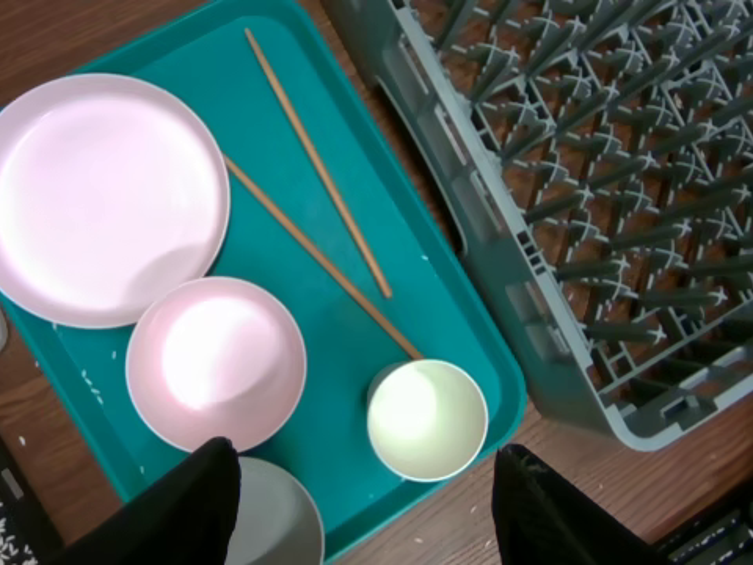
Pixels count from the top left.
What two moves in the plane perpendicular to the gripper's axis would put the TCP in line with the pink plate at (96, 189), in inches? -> Move 8.1 in to the left and 1.2 in down.
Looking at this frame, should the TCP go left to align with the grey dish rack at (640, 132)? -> no
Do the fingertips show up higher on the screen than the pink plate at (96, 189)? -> No.
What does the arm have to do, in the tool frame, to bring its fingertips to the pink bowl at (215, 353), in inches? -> In the end effector's own frame, reaching the pink bowl at (215, 353) takes a move of 4.5 in to the left, 5.7 in down and 9.9 in forward.
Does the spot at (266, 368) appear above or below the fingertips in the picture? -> In the picture, the spot at (266, 368) is above the fingertips.
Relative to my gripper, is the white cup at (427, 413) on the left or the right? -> For the white cup at (427, 413), it's right.
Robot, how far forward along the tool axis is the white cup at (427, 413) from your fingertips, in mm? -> The white cup at (427, 413) is 207 mm ahead.
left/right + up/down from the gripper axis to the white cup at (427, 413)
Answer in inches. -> To center the white cup at (427, 413) on the tool axis, the gripper moves 1.6 in to the right and 6.4 in down.
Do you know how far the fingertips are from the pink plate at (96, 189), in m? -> Estimated at 0.368 m.
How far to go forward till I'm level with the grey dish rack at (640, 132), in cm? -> 36.7 cm along the approach axis.
